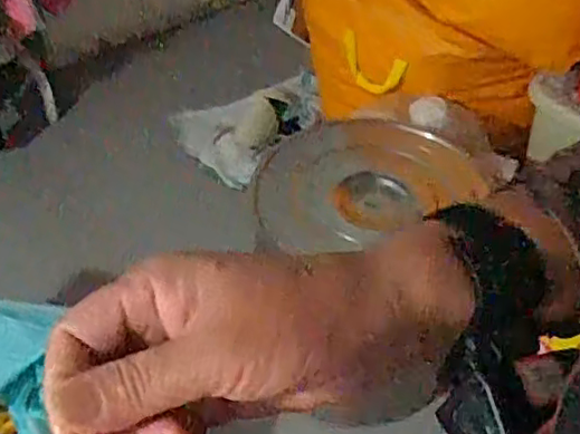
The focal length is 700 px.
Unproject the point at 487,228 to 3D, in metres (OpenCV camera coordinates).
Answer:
(0.084, 0.005, 0.303)

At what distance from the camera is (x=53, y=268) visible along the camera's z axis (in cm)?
207.4

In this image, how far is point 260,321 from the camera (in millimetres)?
249

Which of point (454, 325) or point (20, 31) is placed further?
point (20, 31)

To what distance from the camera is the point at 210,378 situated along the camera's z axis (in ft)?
0.805

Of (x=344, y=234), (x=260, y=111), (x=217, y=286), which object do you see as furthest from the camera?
(x=260, y=111)

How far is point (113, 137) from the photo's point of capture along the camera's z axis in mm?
2033

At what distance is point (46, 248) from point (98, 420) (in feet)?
6.384

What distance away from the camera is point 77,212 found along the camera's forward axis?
205.8 cm

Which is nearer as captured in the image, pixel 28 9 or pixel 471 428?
pixel 471 428

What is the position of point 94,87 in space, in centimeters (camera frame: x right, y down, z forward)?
(-56.0, -37.1, 199.6)

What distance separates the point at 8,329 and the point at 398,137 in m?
0.795

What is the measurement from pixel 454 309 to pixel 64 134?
1.949 meters

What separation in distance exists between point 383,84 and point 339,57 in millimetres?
129

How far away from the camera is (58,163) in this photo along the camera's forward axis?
80.58 inches

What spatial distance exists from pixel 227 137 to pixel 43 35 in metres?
0.562

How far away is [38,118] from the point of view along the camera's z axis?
2035 millimetres

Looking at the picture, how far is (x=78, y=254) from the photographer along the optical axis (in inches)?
82.83

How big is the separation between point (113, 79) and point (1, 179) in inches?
17.15

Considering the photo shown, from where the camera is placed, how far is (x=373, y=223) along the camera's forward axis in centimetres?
131.7

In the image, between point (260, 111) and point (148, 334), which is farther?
point (260, 111)

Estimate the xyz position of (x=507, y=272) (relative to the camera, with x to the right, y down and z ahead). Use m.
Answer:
(0.092, 0.024, 0.300)

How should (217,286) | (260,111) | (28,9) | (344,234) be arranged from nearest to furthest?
(217,286), (344,234), (28,9), (260,111)
